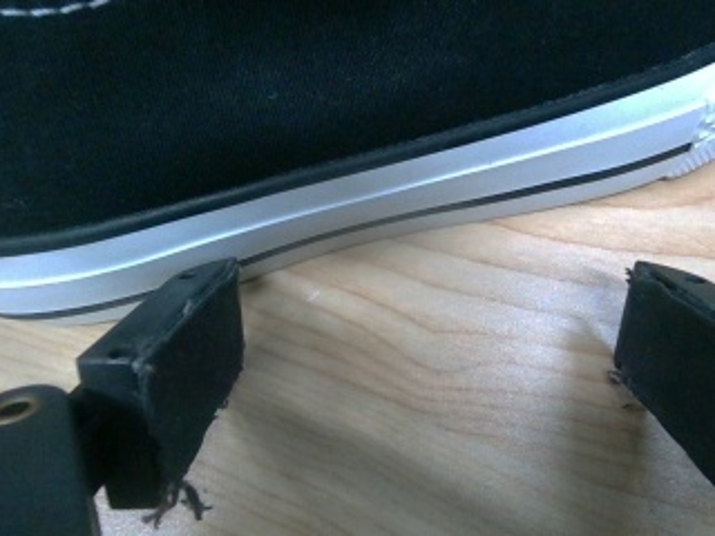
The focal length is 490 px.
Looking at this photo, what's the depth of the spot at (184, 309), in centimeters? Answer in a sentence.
The depth of the spot at (184, 309) is 7.0 centimeters.
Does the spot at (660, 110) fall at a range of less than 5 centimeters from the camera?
no
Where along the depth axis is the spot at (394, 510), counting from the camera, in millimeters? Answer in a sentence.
The z-distance from the camera to the spot at (394, 510) is 88 millimeters.
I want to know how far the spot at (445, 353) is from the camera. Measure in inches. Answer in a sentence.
The spot at (445, 353) appears at a camera distance of 4.0 inches.
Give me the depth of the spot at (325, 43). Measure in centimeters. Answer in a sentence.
The estimated depth of the spot at (325, 43) from the camera is 7.7 centimeters.
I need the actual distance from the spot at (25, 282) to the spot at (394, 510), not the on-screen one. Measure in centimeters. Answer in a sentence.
The segment joining the spot at (25, 282) and the spot at (394, 510) has a length of 7.5 centimeters.
